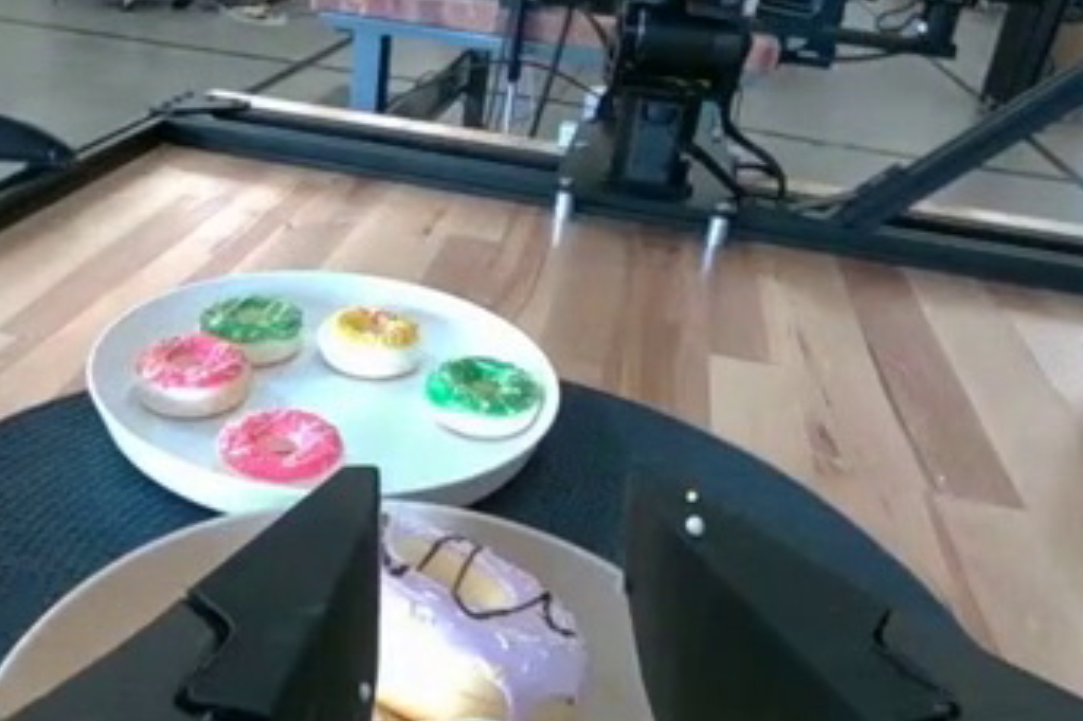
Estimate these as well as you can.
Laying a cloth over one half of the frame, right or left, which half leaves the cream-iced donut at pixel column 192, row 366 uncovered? Right.
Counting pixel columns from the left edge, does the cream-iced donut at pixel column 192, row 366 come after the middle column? No.
